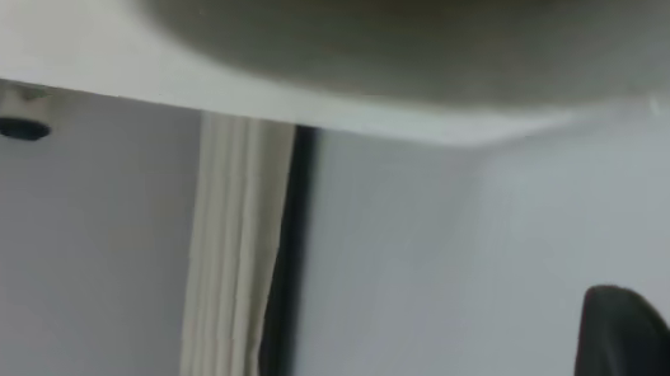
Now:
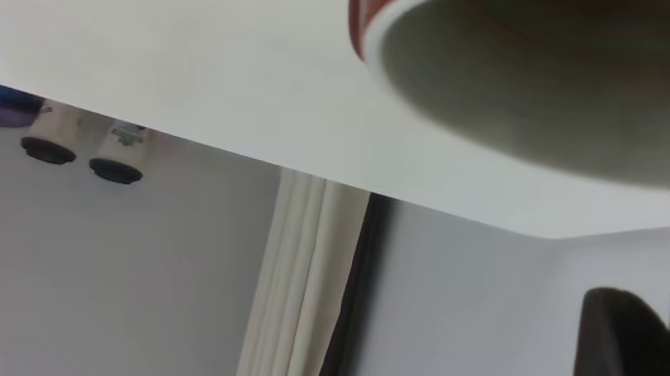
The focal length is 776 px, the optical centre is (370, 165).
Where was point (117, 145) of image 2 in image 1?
[19, 102]
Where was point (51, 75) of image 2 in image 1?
out of view
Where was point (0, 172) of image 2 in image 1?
out of view
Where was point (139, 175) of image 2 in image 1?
[47, 130]
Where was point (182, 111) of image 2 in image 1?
[73, 67]
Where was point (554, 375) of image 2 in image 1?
[490, 280]
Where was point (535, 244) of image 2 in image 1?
[460, 155]
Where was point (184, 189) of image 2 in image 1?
[101, 139]
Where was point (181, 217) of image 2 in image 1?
[101, 168]
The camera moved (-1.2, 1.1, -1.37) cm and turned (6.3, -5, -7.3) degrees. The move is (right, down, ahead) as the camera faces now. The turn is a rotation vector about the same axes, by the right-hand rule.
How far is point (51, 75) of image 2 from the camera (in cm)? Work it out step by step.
Same point in image 1: out of view, so can't triangulate
Depth by eye ≈ 59.3 cm
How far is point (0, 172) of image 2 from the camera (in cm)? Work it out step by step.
Same point in image 1: out of view, so can't triangulate
Depth by eye ≈ 134.9 cm
